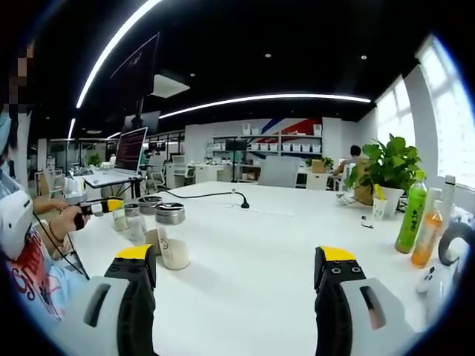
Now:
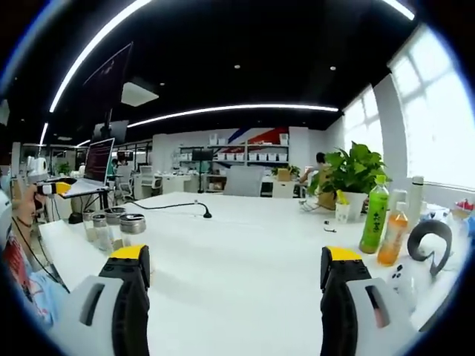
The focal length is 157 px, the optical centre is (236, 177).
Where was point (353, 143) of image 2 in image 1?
[391, 136]
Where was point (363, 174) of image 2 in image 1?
[400, 169]
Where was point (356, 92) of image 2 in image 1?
[388, 83]
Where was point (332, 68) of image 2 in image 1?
[363, 57]
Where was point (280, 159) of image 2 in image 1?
[314, 151]
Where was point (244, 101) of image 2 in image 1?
[277, 91]
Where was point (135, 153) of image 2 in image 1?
[167, 143]
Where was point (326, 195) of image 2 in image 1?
[363, 189]
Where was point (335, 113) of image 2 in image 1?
[368, 105]
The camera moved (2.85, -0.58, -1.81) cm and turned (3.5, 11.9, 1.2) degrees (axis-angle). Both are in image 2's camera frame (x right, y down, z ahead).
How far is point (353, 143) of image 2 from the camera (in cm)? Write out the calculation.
In image 1: (391, 136)
Lens distortion: too large to triangulate
Depth: about 59.2 cm
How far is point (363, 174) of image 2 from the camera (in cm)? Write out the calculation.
In image 1: (400, 169)
Lens distortion: too large to triangulate
Depth: about 51.2 cm
